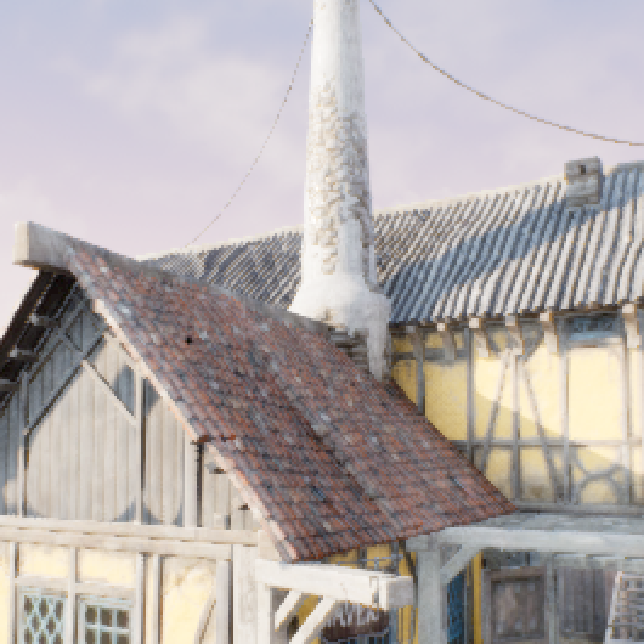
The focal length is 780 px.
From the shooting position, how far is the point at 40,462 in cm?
770

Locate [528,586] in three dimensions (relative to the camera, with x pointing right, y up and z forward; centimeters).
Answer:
(293, -384, 1108)

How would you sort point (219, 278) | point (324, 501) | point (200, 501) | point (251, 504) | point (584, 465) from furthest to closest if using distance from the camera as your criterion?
1. point (219, 278)
2. point (584, 465)
3. point (324, 501)
4. point (200, 501)
5. point (251, 504)

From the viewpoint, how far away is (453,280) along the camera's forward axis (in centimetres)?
1299

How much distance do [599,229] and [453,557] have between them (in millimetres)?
6347

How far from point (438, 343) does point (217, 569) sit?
703cm

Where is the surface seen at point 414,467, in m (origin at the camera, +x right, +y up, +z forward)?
(1.19, -1.96, 10.20)

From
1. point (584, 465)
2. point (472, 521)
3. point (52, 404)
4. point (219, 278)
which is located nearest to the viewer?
point (52, 404)

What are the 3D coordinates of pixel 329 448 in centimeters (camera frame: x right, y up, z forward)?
(6, -147, 873)

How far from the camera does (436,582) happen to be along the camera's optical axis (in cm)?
899

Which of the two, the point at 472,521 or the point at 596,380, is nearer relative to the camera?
the point at 472,521

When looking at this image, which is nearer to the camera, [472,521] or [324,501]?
[324,501]

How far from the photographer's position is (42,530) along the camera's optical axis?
24.4 ft

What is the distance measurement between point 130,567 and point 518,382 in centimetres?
705

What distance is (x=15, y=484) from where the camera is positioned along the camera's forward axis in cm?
782

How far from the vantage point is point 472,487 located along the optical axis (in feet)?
36.1

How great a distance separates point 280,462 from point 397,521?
1.53 m

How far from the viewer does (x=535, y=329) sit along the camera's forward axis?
39.4 ft

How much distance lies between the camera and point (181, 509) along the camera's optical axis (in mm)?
6781

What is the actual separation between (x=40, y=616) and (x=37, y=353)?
2.68 meters

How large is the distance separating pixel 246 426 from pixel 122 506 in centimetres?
141

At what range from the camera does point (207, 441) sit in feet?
21.1
